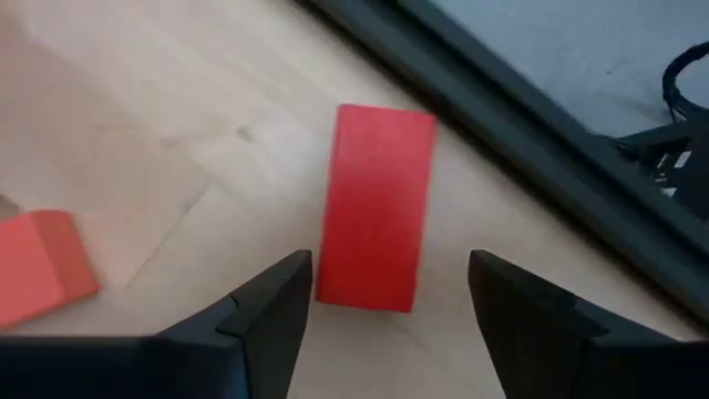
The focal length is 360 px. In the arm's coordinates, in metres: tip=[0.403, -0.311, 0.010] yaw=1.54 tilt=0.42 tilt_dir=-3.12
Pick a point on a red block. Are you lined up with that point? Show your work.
Red block: pixel (376, 205)
Where the gripper would land: (390, 261)
Error right in the image ≈ -0.004 m
Error up in the image ≈ 0.016 m
Image right, in the arm's axes = (cos(yaw), sin(yaw)) = (cos(1.54), sin(1.54)) = (0.031, 1.000)
Image up, in the arm's axes = (-sin(yaw), cos(yaw)) = (-1.000, 0.031)
Move = error right × image right + error up × image up = -0.004 × (0.031, 1.000) + 0.016 × (-1.000, 0.031) = (-0.016, -0.004) m
Target = tip + move = (0.403, -0.311) + (-0.016, -0.004) = (0.387, -0.315) m
Length of the move = √((-0.016)² + (-0.004)²) = 0.016 m
Lined up (within 0.02 m)? 0.016 < 0.02, so yes
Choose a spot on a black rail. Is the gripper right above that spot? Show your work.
Black rail: pixel (520, 144)
Where the gripper would land: (390, 261)
Error right in the image ≈ 0.036 m
Error up in the image ≈ 0.034 m
Image right, in the arm's axes = (cos(yaw), sin(yaw)) = (cos(1.54), sin(1.54)) = (0.031, 1.000)
Image up, in the arm's axes = (-sin(yaw), cos(yaw)) = (-1.000, 0.031)
Move = error right × image right + error up × image up = 0.036 × (0.031, 1.000) + 0.034 × (-1.000, 0.031) = (-0.033, 0.037) m
Target = tip + move = (0.403, -0.311) + (-0.033, 0.037) = (0.370, -0.274) m
Length of the move = √((-0.033)² + 0.037²) = 0.050 m
Lined up (within 0.02 m)? 0.050 ≥ 0.02, so no
